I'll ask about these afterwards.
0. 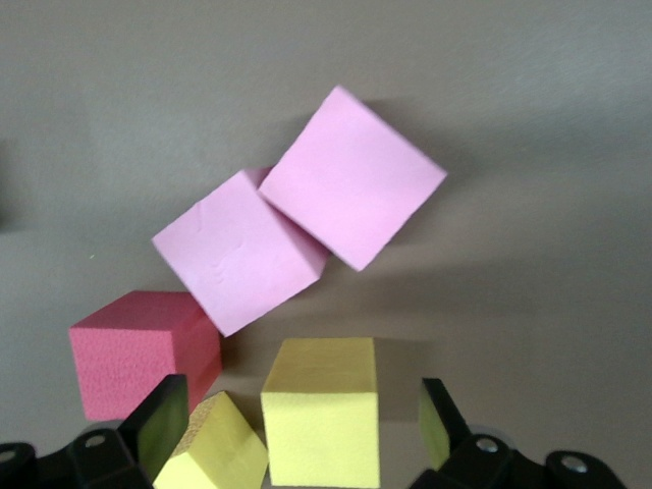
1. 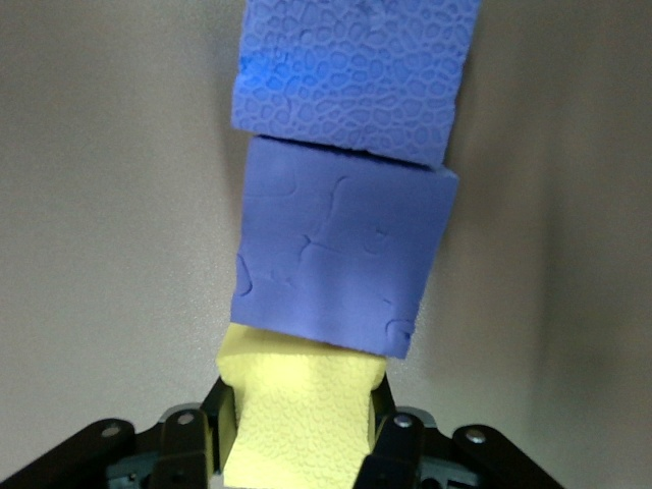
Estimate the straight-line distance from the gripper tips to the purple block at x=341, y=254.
3.0 in
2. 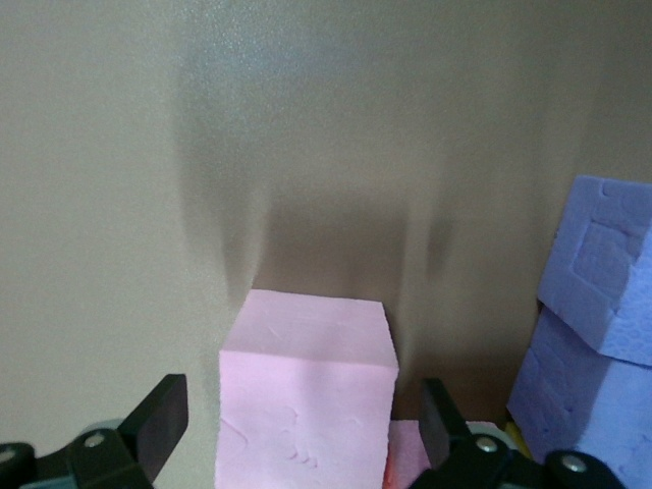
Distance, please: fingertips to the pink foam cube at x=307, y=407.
1.2 in
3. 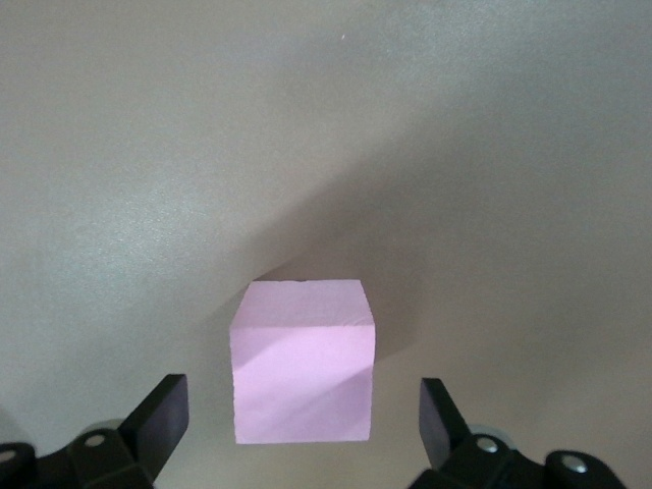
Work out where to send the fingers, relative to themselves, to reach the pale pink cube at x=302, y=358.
0.1 in left; 0.5 in up; 0.4 in forward
